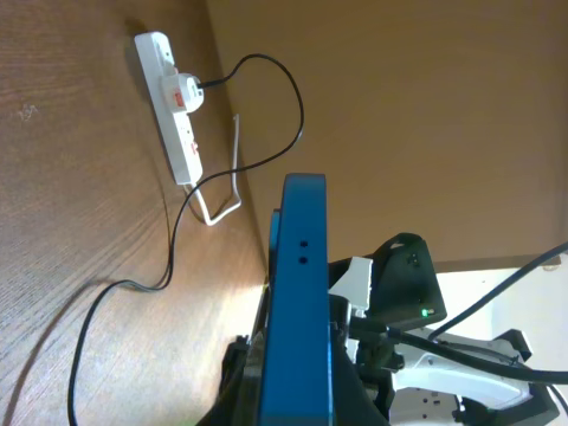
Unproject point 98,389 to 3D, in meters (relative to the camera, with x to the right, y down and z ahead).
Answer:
(-0.165, 0.158, 0.350)

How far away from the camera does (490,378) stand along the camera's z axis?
356mm

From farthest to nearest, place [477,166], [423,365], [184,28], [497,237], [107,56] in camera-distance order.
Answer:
[497,237] → [477,166] → [184,28] → [107,56] → [423,365]

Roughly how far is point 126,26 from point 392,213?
691 millimetres

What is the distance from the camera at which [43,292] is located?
0.30 meters

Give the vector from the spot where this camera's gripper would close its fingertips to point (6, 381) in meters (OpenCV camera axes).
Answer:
(-0.190, 0.079, 0.171)

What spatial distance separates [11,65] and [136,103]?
0.18 metres

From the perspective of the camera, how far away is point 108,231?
39.6 centimetres

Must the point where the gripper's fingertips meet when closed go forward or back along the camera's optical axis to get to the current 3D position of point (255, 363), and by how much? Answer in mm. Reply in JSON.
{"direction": "back", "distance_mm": 20}

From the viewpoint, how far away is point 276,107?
88.7cm

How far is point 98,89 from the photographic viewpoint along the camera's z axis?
1.347 ft

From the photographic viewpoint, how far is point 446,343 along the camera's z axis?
0.35 m

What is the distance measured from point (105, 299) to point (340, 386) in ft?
1.19

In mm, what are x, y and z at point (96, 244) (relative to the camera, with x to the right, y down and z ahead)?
(-178, 30, 375)

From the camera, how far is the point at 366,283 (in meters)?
0.20

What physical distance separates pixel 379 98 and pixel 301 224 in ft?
2.64

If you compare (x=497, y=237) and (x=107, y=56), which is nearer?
(x=107, y=56)

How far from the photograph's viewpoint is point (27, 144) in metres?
0.31

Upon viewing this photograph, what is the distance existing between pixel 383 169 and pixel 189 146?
49.8 centimetres

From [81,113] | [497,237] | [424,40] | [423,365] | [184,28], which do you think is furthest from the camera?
[497,237]

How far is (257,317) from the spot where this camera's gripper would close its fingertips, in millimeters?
819

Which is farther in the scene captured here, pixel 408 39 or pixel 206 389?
pixel 408 39

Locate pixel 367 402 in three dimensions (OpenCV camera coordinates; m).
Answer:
(0.014, 0.031, 0.061)

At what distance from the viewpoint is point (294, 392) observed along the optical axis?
0.219ft

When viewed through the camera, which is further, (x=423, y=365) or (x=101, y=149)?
(x=101, y=149)

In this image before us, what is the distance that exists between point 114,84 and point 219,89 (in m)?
0.41

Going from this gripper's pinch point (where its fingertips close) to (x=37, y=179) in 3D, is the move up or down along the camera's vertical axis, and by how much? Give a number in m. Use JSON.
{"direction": "up", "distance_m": 0.061}
